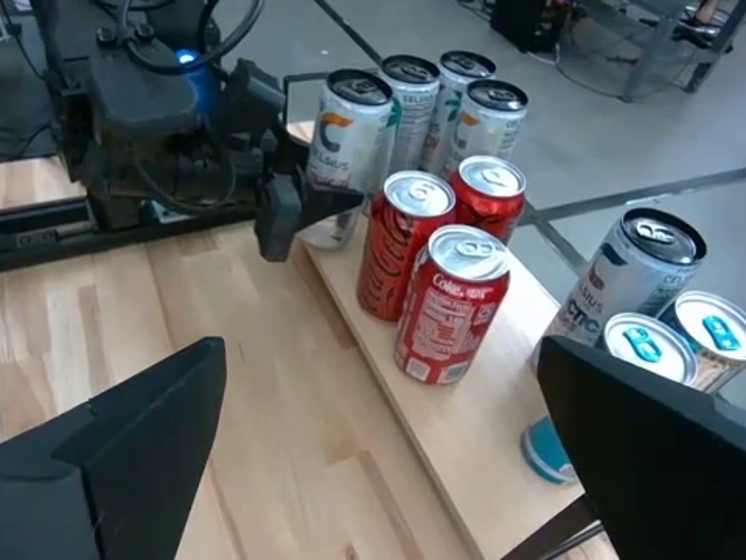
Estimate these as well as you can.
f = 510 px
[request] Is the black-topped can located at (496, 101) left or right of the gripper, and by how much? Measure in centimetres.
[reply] right: 11.7 centimetres
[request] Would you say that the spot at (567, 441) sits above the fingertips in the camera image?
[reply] no
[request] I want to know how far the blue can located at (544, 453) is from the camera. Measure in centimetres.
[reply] ~35.1 centimetres
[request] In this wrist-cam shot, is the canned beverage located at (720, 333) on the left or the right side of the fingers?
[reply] right
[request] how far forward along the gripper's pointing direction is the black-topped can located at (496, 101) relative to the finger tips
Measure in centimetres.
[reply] ~35.9 centimetres
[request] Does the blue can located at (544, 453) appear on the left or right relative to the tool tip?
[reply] right
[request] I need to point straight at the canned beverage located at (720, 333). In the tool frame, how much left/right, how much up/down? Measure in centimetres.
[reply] right: 21.2 centimetres, then down: 8.2 centimetres
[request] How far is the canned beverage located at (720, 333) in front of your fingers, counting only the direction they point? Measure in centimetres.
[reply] ~17.2 centimetres
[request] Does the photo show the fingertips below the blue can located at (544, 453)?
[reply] no
